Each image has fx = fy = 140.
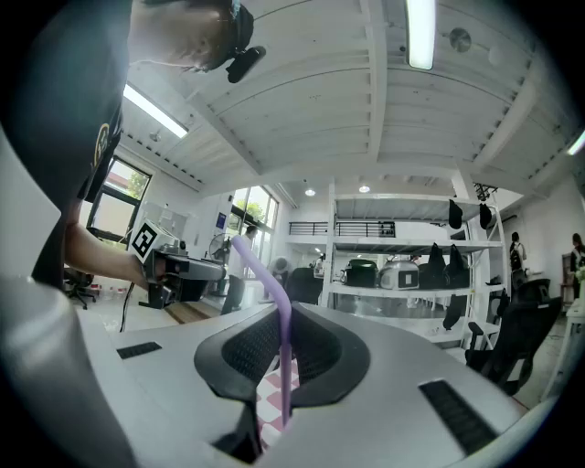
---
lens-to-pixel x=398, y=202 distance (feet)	3.8
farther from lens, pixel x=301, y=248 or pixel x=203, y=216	pixel x=301, y=248
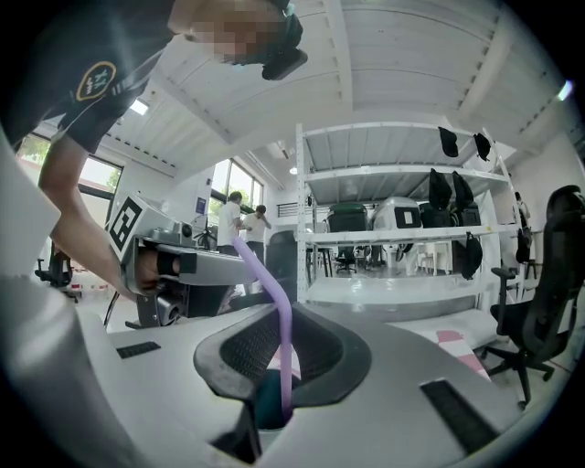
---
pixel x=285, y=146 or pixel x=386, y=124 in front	pixel x=386, y=124
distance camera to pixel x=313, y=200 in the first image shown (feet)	21.3
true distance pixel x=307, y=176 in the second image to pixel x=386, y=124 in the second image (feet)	2.6
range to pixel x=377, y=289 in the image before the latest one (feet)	3.2
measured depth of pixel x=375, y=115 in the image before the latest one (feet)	3.5
